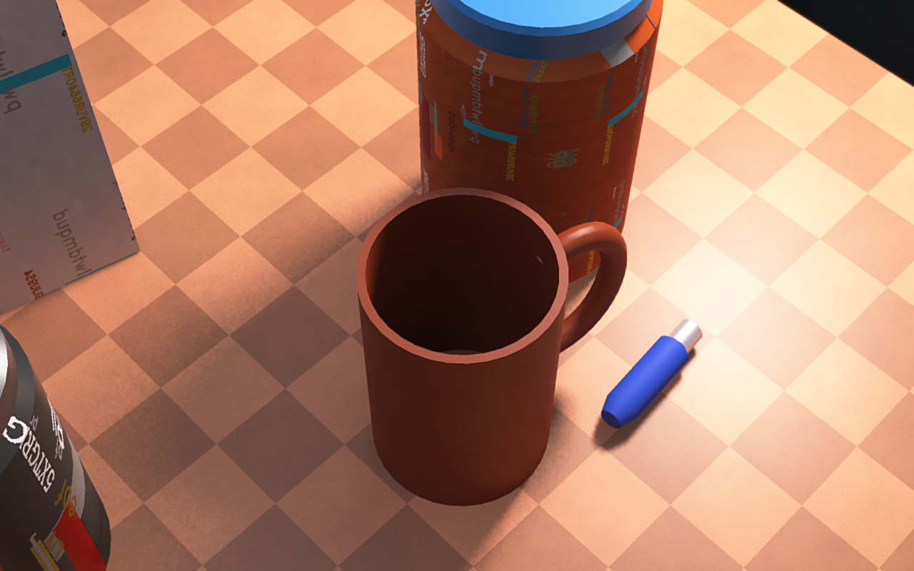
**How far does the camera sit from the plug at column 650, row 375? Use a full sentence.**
Measured from the camera, the plug at column 650, row 375 is 20.3 in away.

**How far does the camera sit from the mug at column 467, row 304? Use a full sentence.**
Measured from the camera, the mug at column 467, row 304 is 19.9 in away.

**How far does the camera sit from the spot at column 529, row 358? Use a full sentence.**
Measured from the camera, the spot at column 529, row 358 is 16.7 in away.

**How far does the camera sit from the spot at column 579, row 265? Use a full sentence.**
Measured from the camera, the spot at column 579, row 265 is 21.3 in away.

